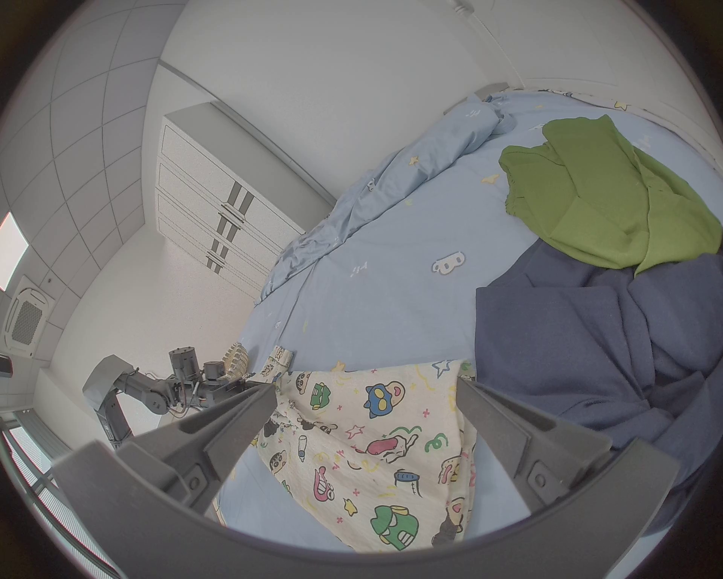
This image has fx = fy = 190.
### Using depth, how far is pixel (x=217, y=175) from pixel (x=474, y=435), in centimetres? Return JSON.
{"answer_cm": 178.9}

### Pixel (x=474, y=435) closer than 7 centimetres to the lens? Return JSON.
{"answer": false}

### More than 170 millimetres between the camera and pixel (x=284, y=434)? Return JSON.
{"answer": true}

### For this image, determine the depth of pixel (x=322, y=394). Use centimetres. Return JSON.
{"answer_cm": 28.2}

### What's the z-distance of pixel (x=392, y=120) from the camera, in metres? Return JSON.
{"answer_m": 1.108}

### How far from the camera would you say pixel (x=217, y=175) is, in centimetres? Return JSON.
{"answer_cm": 110.4}

